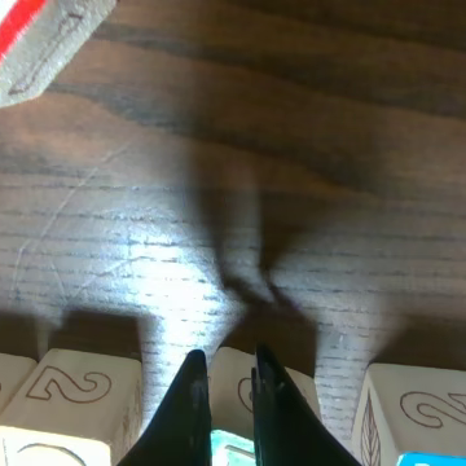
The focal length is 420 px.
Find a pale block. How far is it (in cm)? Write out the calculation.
Location: (70, 420)
Edge pixels: (8, 407), (140, 407)
Span in the image = 140 − 8 = 132 px
Real span ≈ 3.4 cm
Depth = focal length × real span ÷ span in the image = 420 × 3.4 ÷ 132 = 10.8 cm
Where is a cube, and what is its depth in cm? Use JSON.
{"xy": [429, 421], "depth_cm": 9.9}
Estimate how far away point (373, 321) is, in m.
0.11
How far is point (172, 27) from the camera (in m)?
0.09
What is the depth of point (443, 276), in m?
0.11
